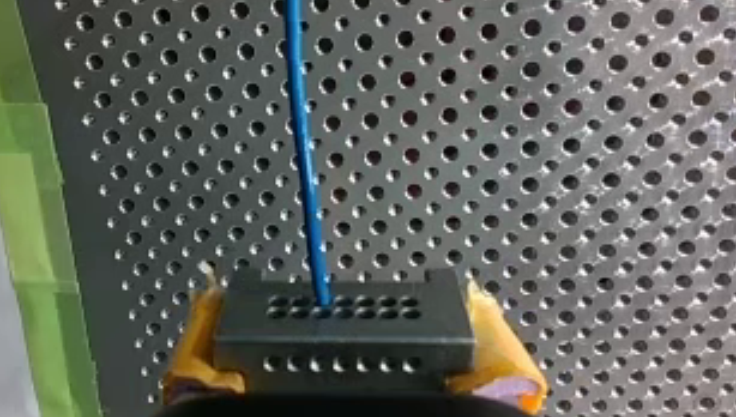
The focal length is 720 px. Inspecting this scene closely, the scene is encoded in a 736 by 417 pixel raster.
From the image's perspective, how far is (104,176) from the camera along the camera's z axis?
15.48 inches

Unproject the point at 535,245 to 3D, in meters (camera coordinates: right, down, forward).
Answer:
(0.091, 0.020, 0.396)

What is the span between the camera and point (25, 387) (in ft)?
1.492

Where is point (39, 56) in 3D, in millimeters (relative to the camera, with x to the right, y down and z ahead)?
(-171, -79, 369)

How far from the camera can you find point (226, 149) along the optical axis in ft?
1.258

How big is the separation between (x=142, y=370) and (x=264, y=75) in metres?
0.204

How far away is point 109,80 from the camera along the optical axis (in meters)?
0.372

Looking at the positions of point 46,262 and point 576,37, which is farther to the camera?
point 46,262

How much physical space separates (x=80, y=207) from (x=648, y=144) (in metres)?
0.307

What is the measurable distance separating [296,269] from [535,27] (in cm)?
18.1

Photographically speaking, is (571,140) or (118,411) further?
(118,411)

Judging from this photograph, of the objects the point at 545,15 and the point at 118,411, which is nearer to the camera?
the point at 545,15

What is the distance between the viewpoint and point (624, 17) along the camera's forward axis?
13.79 inches

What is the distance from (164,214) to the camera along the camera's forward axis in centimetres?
40.0

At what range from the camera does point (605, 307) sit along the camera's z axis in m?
0.408

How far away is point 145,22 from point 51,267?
0.521 ft

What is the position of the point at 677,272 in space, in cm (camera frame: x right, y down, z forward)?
(16.6, 3.4, 39.7)

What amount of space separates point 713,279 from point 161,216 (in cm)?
30.3

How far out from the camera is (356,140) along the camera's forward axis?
382 mm

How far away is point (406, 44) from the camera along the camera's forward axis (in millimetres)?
362

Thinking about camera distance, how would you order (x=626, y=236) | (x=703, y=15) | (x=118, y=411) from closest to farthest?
(x=703, y=15) < (x=626, y=236) < (x=118, y=411)

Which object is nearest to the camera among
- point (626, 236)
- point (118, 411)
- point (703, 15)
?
point (703, 15)

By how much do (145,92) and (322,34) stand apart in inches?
3.88
